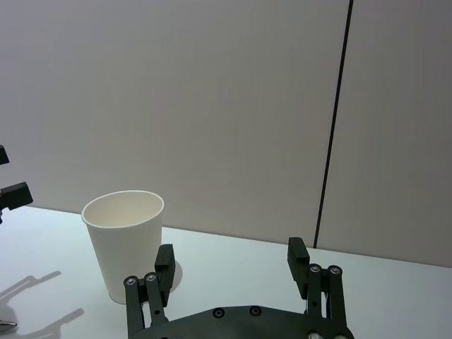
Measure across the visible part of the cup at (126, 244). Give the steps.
Actual span ≈ 7.2 cm
Opposite edges: (96, 255), (161, 232)
Span in pixels = √((161 - 96)² + (255 - 232)²) = 69 px
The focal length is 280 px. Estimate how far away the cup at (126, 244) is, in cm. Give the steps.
Depth = focal length × actual span / span in pixels = 280 × 7.2 / 69 = 29.2 cm
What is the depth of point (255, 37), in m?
0.354
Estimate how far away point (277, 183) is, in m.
0.423
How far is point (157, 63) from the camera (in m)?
0.393
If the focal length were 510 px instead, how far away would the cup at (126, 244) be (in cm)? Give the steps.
Depth = focal length × actual span / span in pixels = 510 × 7.2 / 69 = 53.2 cm
